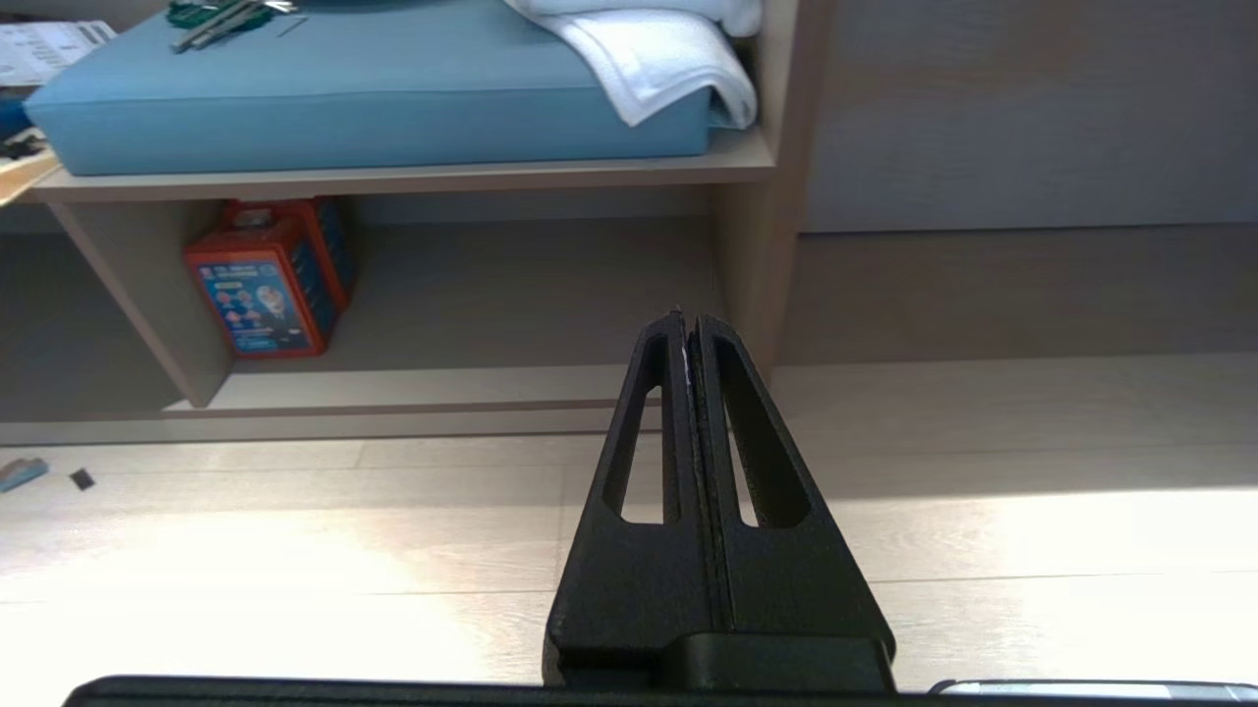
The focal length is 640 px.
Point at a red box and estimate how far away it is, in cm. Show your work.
Location: (251, 263)
Edge pixels: (238, 229), (289, 356)
Size in pixels = √((289 - 238)² + (356 - 229)²) = 137 px
True size ≈ 19.8 cm
Depth = focal length · true size / size in pixels = 640 · 19.8 / 137 = 92.5 cm
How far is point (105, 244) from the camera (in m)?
0.742
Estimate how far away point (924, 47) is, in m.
1.095
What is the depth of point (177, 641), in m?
0.744
